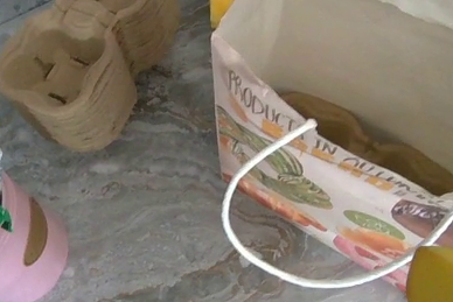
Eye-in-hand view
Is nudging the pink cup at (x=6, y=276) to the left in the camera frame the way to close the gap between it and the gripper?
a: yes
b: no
b: no
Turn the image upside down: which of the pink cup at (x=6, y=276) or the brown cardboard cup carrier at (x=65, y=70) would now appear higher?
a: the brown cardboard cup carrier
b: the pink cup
b: the pink cup
